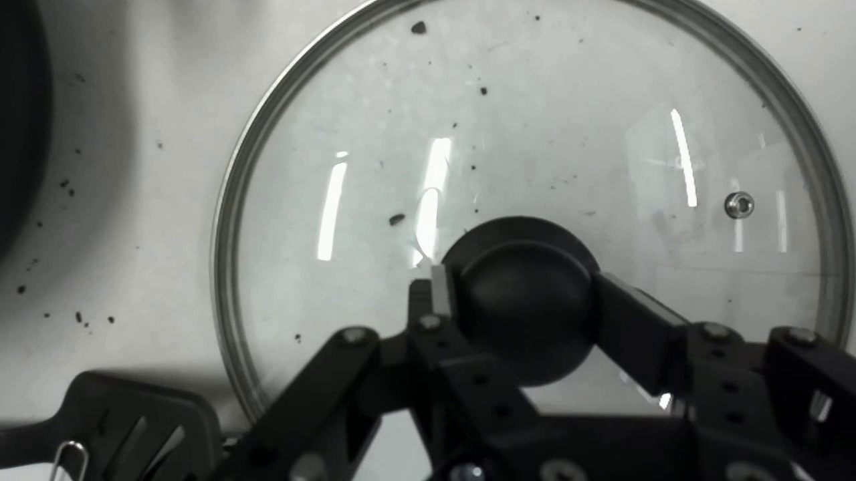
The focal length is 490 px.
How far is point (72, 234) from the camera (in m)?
0.237
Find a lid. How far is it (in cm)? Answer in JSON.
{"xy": [598, 115], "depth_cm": 21.1}
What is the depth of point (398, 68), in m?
0.217
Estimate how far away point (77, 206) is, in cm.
23.6
